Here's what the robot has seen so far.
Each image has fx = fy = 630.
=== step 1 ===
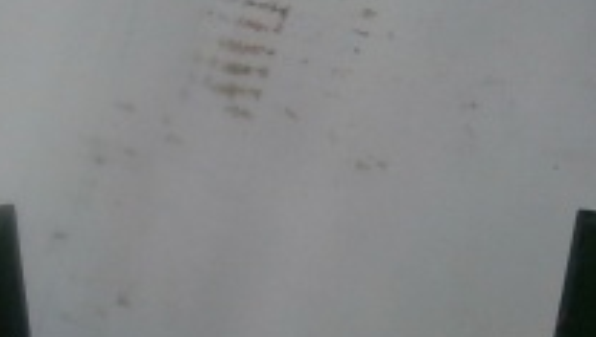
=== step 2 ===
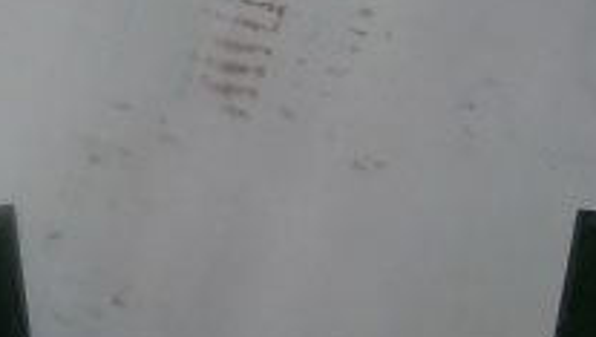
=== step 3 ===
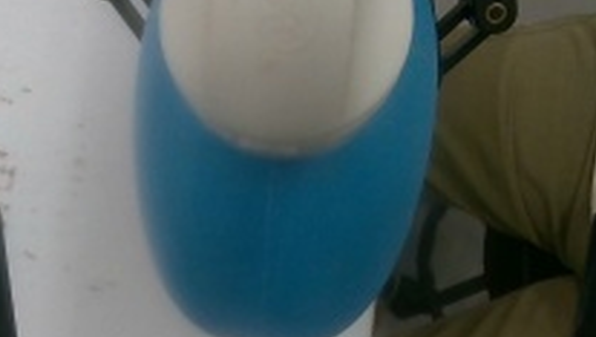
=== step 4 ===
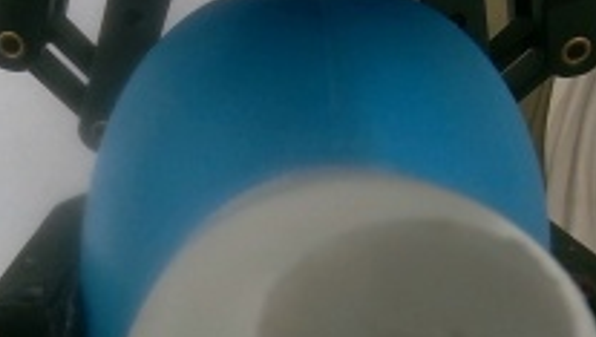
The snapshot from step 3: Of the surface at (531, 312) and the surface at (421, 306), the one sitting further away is the surface at (421, 306).
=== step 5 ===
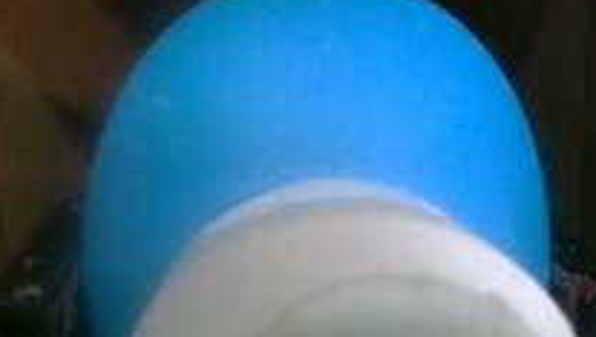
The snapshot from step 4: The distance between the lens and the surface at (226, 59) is 0.064 m.
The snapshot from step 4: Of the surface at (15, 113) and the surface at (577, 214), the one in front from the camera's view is the surface at (15, 113).
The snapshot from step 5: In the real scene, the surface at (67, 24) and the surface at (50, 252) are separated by 0.059 m, point to point.
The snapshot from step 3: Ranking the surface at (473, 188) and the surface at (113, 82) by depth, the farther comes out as the surface at (473, 188).
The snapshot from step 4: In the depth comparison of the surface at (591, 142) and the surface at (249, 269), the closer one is the surface at (249, 269).
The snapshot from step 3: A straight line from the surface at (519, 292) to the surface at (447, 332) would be 0.074 m long.
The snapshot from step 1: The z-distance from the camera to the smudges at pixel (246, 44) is 0.324 m.
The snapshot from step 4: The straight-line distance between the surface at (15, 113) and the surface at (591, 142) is 0.357 m.
